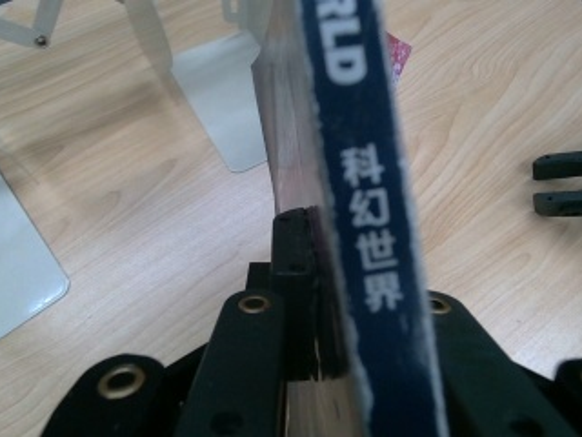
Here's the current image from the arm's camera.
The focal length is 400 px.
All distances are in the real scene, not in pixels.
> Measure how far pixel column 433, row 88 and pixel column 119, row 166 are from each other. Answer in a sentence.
A straight line from pixel column 433, row 88 to pixel column 119, row 166 would be 286 millimeters long.
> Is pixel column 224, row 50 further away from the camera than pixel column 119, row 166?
yes
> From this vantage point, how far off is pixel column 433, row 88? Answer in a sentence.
Pixel column 433, row 88 lies at roughly 368 millimeters from the camera.
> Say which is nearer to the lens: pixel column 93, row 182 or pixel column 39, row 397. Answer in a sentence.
Between pixel column 39, row 397 and pixel column 93, row 182, the nearer to the camera turns out to be pixel column 39, row 397.
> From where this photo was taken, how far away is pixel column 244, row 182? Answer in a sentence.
Seen from the camera, pixel column 244, row 182 lies at a depth of 314 millimeters.
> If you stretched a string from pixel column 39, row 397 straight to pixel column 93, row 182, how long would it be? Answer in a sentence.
The distance separating pixel column 39, row 397 and pixel column 93, row 182 is roughly 153 millimeters.
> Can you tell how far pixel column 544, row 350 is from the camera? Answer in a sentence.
Pixel column 544, row 350 has a depth from the camera of 283 millimeters.
